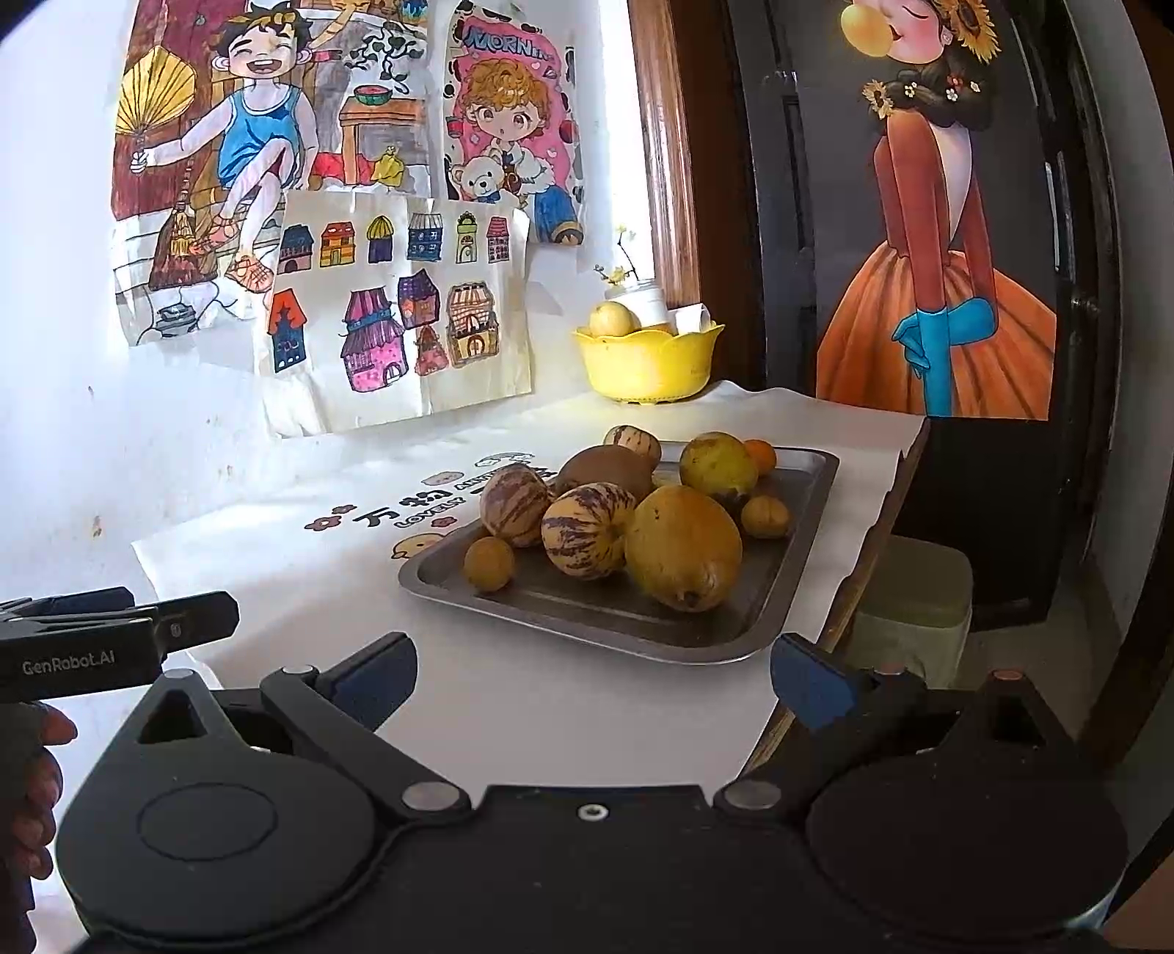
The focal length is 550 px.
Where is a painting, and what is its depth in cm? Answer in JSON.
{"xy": [931, 332], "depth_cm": 87.5}
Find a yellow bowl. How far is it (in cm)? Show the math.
Location: (650, 365)
Edge pixels: (586, 367), (711, 363)
Size in pixels = sqrt((711 - 586)**2 + (367 - 363)**2) = 125 px
Actual size ~ 16.4 cm
Distance = focal length * actual size / size in pixels = 550 * 16.4 / 125 = 72.2 cm
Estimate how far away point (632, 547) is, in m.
0.245
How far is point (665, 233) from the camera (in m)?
0.749
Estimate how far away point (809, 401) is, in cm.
67.2
